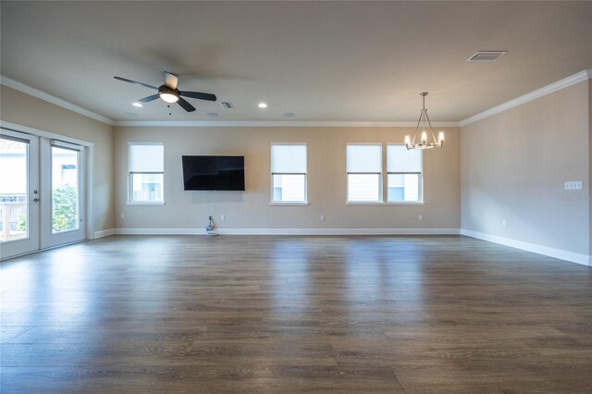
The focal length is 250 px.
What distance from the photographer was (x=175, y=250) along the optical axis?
193 inches

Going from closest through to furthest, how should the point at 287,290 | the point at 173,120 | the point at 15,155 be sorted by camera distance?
the point at 287,290, the point at 15,155, the point at 173,120

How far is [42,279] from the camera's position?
319 centimetres

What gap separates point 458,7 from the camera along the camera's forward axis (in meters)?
2.47

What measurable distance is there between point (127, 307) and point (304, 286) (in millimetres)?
1845

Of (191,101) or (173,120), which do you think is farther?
(173,120)

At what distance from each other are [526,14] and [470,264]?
3.25 meters

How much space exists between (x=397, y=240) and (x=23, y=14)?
6.66 m

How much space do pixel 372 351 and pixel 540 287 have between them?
104 inches

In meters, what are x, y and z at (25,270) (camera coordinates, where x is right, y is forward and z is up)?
(-3.83, 3.56, -1.04)

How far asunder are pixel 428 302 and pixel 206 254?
357 cm

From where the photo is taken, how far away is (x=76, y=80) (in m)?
4.10

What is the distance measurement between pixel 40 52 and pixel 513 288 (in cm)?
659

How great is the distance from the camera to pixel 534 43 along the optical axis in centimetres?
305

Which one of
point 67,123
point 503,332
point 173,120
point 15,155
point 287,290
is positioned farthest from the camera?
point 173,120

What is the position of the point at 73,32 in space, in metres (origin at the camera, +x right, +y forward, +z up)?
(-2.54, 2.88, 1.88)

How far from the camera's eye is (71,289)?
2.89m

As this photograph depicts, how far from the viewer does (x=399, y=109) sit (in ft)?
18.2

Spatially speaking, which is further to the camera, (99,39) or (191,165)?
(191,165)

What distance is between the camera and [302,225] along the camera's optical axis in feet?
21.8

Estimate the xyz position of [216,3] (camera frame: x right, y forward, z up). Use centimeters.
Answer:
(-77, 244, 188)

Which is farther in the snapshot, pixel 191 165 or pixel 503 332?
pixel 191 165

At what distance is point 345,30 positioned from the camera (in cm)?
281
